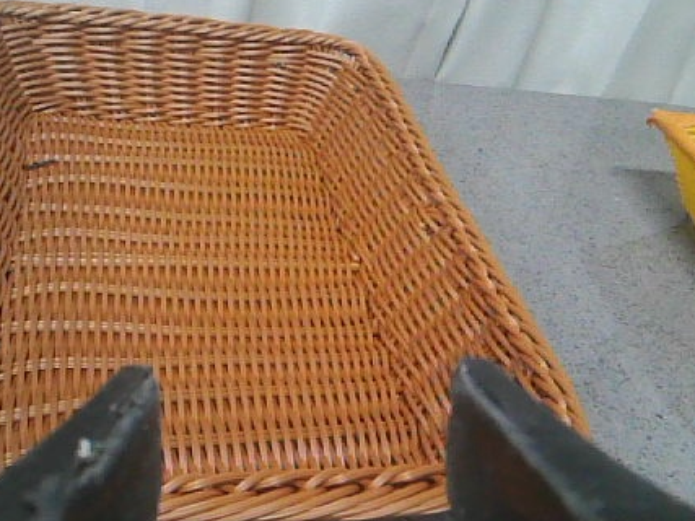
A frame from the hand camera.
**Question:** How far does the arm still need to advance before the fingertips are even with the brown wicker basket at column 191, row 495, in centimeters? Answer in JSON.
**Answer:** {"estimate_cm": 9.2}

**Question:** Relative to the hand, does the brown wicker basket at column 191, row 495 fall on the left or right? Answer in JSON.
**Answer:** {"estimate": "left"}

